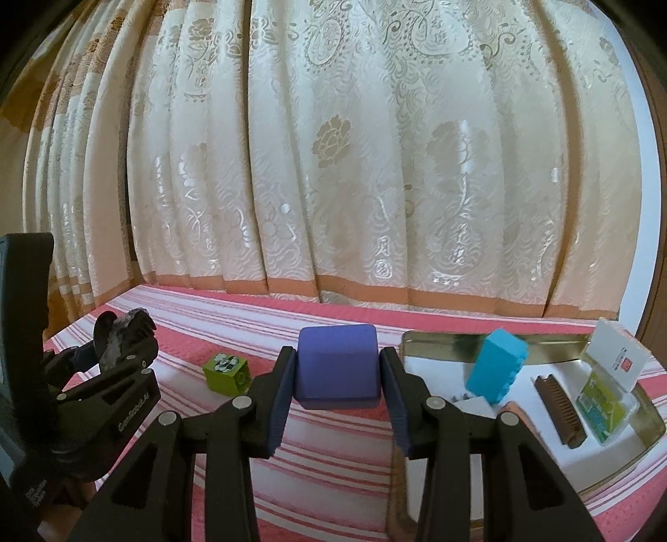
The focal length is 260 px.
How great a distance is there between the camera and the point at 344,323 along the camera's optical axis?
1.226 ft

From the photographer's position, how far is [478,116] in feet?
0.861

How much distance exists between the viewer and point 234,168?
36.1 cm

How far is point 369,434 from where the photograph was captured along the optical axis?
194mm

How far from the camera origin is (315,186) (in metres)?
0.401

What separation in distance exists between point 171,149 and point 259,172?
22.9 cm

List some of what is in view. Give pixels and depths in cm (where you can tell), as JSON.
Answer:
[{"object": "purple block", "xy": [337, 365], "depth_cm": 11.1}, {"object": "clip", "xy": [121, 329], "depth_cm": 14.4}, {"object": "green packet", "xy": [600, 400]}, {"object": "green picture cube", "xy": [227, 371], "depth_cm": 22.3}, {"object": "white card", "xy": [617, 354]}, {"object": "gold tin tray", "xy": [442, 335], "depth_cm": 25.5}]

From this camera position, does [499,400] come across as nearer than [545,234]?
Yes

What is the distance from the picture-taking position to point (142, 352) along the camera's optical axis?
0.471ft

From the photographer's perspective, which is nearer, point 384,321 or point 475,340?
point 475,340

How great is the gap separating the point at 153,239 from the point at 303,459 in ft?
1.787

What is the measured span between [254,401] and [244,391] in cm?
18.9

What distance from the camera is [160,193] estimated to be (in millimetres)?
414

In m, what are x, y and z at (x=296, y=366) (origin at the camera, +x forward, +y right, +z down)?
(0.113, -0.018, 0.036)

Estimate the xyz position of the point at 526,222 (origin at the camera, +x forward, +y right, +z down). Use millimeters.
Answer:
(319, 305, -105)

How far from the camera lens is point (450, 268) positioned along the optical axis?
374 mm

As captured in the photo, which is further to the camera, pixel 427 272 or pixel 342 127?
pixel 427 272

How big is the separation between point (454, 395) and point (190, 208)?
0.520 m
